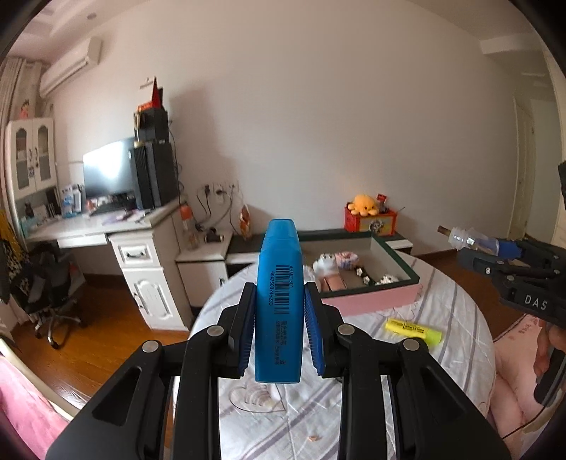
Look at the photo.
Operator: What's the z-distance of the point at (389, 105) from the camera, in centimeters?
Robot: 123.8 cm
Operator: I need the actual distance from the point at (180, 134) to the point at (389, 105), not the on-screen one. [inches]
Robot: 58.3 in
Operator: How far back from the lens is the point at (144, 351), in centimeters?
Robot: 6.1 cm
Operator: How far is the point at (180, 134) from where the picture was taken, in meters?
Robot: 1.237 m
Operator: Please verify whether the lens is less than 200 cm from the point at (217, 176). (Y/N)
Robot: Y
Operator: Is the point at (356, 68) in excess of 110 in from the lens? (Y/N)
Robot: N
